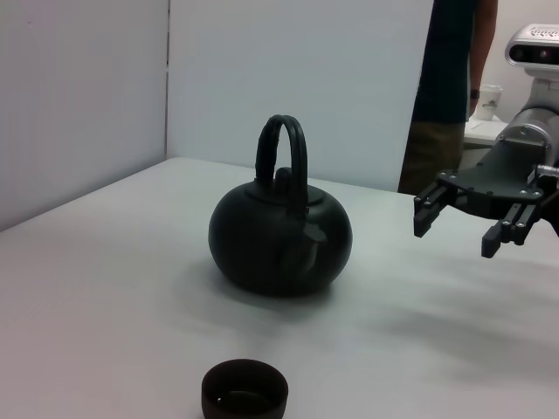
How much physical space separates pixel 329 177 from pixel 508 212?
0.488 m

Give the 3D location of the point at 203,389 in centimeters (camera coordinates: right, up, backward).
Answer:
(-4.1, -10.4, -31.2)

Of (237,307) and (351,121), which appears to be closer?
(237,307)

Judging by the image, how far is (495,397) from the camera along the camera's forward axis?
37.6cm

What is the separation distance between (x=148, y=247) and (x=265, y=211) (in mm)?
173

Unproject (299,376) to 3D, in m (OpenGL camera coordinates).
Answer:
(0.018, -0.117, -0.378)

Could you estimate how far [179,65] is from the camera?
34.35 inches

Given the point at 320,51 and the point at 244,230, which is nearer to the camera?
the point at 244,230

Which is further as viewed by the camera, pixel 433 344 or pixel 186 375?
pixel 433 344

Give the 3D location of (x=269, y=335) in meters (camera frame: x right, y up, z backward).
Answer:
(-0.003, -0.099, -0.423)

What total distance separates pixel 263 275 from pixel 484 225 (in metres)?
0.404

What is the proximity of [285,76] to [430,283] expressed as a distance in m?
0.440

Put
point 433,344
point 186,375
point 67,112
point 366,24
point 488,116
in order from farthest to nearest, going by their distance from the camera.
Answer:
point 488,116 → point 366,24 → point 67,112 → point 433,344 → point 186,375

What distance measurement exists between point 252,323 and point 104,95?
16.73 inches

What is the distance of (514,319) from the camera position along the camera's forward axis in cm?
48.4

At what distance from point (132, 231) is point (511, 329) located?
39.7cm

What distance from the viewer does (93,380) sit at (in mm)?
356

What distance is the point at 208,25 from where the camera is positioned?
84.4cm

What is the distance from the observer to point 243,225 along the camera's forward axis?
0.453m

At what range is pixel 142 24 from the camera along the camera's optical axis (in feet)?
2.549

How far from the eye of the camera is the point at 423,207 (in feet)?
1.409

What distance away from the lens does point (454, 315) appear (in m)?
0.482

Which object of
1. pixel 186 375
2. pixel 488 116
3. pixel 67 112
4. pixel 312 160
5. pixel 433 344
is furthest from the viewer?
pixel 488 116
